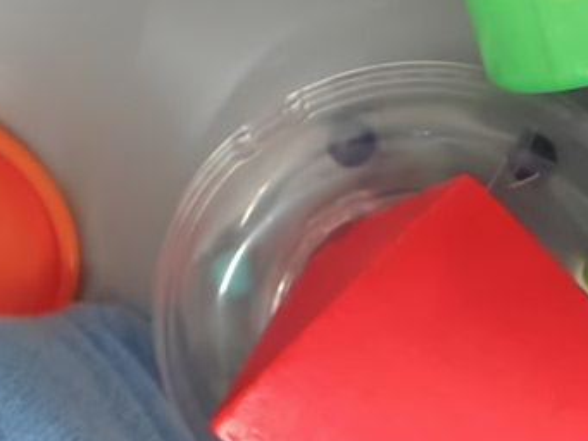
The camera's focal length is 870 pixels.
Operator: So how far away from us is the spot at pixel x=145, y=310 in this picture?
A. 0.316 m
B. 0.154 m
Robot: B. 0.154 m
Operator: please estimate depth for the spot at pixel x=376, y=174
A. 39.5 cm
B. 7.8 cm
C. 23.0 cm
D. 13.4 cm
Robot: D. 13.4 cm
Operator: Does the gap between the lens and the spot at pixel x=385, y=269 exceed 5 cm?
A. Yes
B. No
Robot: A. Yes
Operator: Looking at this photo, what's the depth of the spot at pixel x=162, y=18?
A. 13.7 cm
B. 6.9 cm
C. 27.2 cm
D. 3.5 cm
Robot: A. 13.7 cm
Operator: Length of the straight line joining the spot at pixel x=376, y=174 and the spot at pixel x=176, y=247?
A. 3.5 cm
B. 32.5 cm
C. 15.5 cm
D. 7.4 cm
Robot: A. 3.5 cm
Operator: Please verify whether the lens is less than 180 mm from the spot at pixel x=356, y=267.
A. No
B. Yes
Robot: B. Yes
